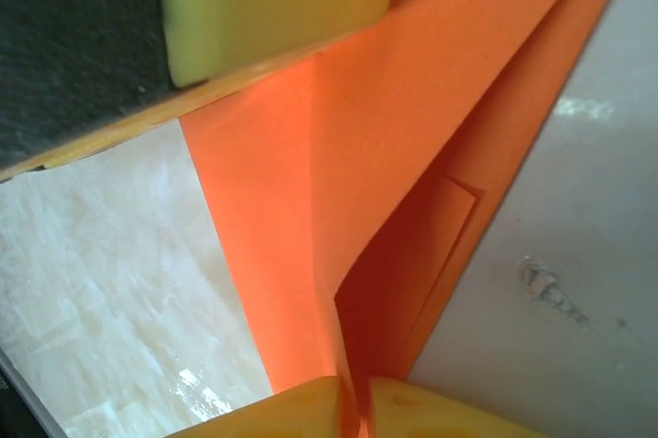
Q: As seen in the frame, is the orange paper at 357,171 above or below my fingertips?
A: Above.
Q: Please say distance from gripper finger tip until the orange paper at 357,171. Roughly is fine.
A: 5 cm.
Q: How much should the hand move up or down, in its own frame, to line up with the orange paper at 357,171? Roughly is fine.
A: 5 cm up.
